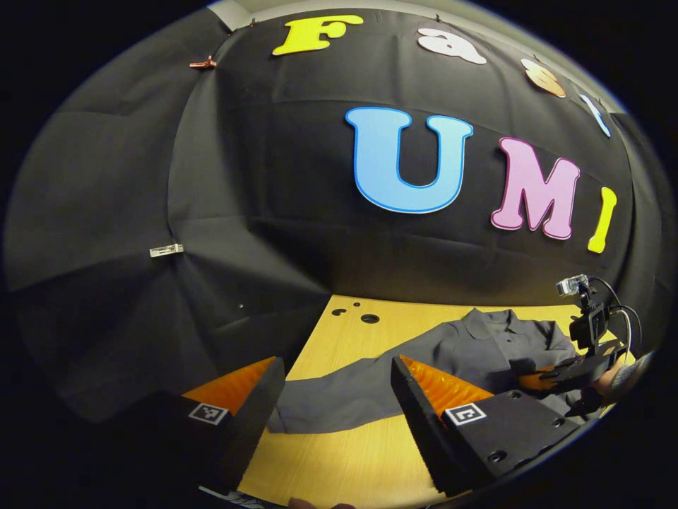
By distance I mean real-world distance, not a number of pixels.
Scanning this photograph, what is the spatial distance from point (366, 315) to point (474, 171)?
54.0cm

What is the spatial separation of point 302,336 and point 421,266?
1.526 feet

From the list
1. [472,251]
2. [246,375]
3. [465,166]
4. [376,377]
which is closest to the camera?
[246,375]

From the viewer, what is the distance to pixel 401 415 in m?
0.27

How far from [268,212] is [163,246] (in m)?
0.31

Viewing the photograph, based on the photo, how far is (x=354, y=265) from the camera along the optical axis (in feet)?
2.14

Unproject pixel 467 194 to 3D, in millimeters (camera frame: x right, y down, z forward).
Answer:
(336, -179, 505)

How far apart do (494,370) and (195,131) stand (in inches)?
39.37

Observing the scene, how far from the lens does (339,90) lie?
441 millimetres

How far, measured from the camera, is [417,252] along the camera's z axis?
0.60 metres

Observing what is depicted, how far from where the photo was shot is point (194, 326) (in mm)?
526

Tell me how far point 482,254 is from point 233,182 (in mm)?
751

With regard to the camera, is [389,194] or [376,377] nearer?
[376,377]

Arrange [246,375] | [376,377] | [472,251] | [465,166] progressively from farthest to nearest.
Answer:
[472,251] > [465,166] > [376,377] > [246,375]

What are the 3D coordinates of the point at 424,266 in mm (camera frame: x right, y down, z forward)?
(246, 40, 621)

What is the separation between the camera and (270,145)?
517 millimetres

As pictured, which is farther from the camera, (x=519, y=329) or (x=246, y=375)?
(x=519, y=329)

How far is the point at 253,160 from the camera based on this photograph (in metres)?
0.54

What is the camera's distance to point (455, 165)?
1.565 ft

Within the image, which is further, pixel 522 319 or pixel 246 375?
pixel 522 319

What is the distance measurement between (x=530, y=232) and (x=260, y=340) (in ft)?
3.08

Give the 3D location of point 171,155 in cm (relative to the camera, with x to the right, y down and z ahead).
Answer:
(-44.0, -29.8, 41.8)

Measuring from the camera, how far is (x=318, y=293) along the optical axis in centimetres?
72.6
